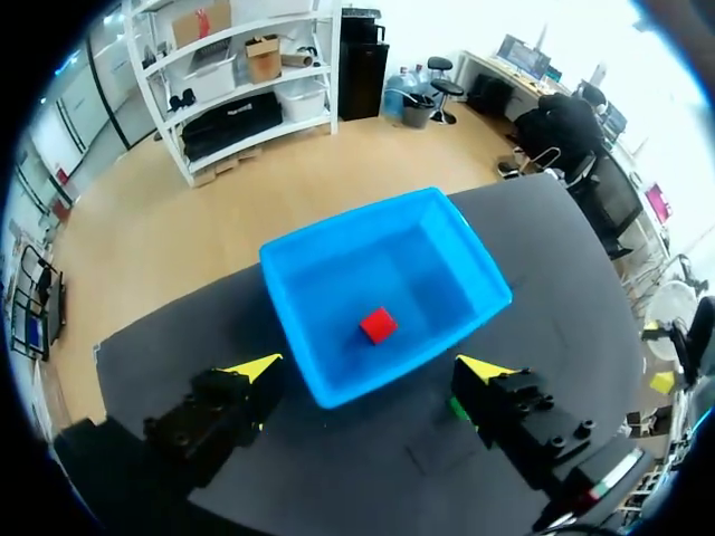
the red cube width across	3 centimeters
the blue plastic box vs the red cube nearer	the red cube
